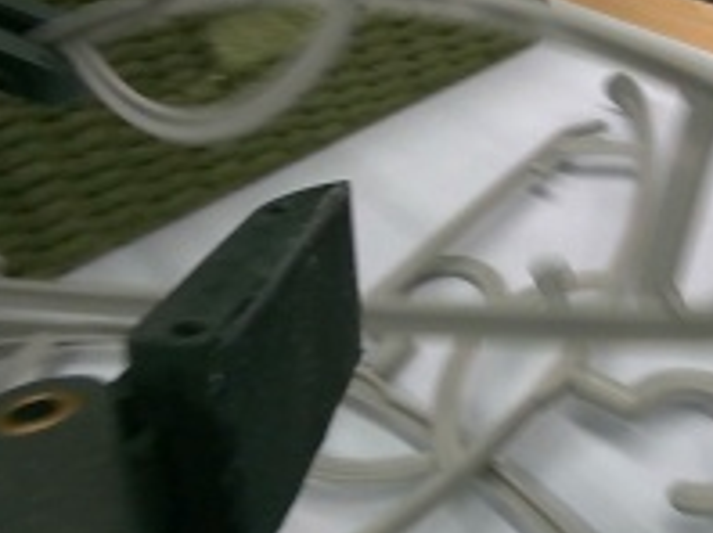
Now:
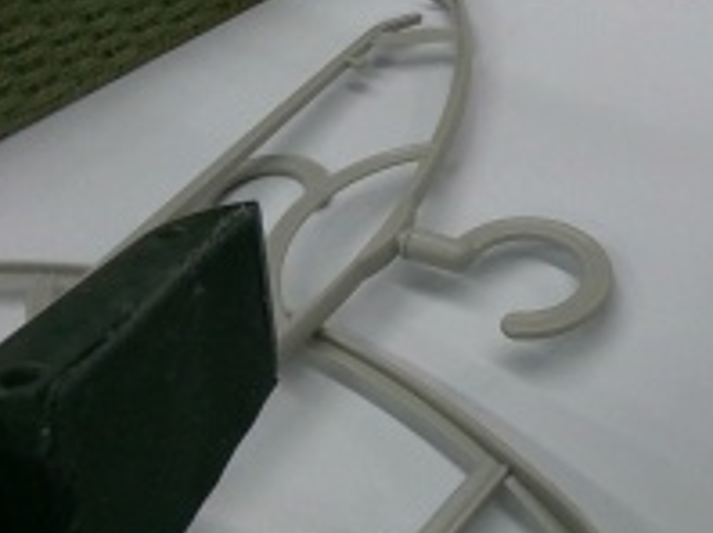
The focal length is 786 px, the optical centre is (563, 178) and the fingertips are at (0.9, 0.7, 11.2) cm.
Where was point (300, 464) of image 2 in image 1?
out of view
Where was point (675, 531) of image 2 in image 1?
out of view
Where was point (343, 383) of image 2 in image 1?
[507, 521]
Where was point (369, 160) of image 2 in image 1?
[547, 279]
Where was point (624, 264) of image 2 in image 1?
out of view
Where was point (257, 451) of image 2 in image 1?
out of view
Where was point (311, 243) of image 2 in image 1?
[488, 360]
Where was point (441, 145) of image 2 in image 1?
[618, 276]
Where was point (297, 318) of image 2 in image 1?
[472, 447]
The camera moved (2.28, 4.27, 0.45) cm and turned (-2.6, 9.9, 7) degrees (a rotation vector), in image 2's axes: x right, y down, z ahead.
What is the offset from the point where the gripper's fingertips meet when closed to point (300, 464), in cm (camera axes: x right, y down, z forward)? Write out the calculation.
Same point in image 1: out of view, so can't triangulate
Estimated depth: about 25.2 cm
Right of the camera = (x - centre x) * depth / focal length = (300 - 563) * 25.2 / 786 = -8.4 cm
Down from the camera = (y - centre y) * depth / focal length = (464 - 178) * 25.2 / 786 = 9.2 cm
Offset = (right, down, depth) - fingertips = (-8.4, 9.2, 25.2) - (0.9, 0.7, 11.2) = (-9.3, 8.5, 14.0) cm
Between the fingers? no
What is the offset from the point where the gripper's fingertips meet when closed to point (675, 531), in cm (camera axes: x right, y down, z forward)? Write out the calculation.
Same point in image 1: out of view, so can't triangulate
Estimated depth: about 22.5 cm
Right of the camera = (x - centre x) * depth / focal length = (675 - 563) * 22.5 / 786 = 3.2 cm
Down from the camera = (y - centre y) * depth / focal length = (531 - 178) * 22.5 / 786 = 10.1 cm
Offset = (right, down, depth) - fingertips = (3.2, 10.1, 22.5) - (0.9, 0.7, 11.2) = (2.3, 9.4, 11.3) cm
Between the fingers? no
